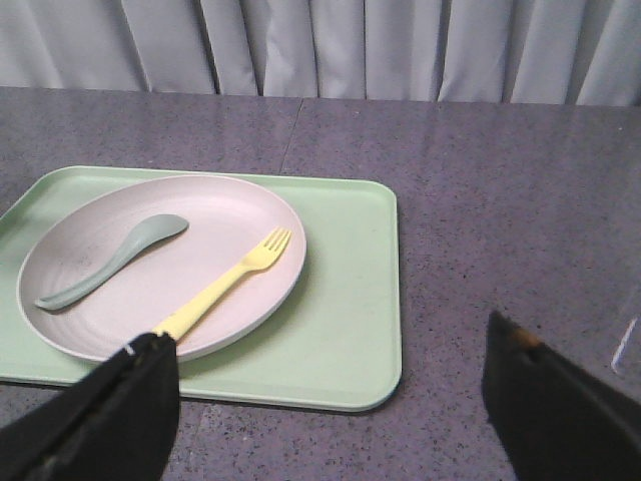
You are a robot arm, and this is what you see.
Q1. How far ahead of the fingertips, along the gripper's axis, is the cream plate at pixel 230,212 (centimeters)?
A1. 35.6 cm

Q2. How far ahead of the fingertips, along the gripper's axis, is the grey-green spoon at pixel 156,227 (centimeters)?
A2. 32.1 cm

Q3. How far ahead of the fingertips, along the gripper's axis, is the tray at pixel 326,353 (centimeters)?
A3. 20.5 cm

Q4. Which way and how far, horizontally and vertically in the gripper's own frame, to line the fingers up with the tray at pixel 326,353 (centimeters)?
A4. Right: 0.2 cm; down: 13.9 cm

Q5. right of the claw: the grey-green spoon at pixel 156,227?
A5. No

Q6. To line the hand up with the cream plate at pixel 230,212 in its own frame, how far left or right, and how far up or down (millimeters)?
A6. Left: 90 mm; down: 83 mm

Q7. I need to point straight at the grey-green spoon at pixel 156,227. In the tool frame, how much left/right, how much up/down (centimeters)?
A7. Left: 15.1 cm; down: 8.5 cm

